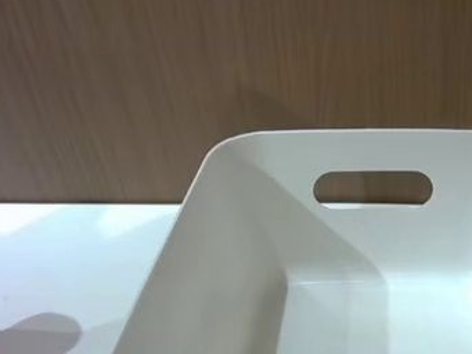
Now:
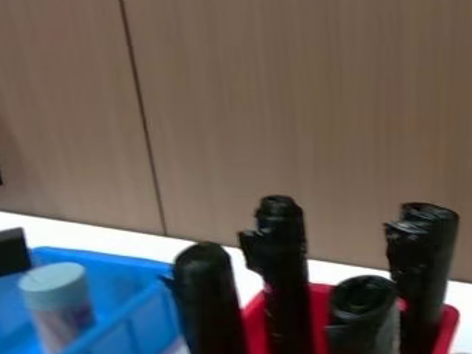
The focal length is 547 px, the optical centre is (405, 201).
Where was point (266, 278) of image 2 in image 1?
out of view
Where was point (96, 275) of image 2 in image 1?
out of view
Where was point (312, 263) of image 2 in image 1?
out of view
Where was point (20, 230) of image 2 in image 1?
out of view
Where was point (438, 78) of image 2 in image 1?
out of view
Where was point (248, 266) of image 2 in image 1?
out of view
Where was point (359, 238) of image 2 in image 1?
out of view
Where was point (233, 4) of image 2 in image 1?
out of view
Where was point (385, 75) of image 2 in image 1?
out of view
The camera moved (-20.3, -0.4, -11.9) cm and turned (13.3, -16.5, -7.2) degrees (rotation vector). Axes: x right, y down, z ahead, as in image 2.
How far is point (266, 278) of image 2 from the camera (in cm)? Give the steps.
Same point in image 1: out of view, so can't triangulate
Depth by eye ~ 44.0 cm
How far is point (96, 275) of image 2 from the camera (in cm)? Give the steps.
Same point in image 1: out of view, so can't triangulate
Depth by eye ~ 54.4 cm
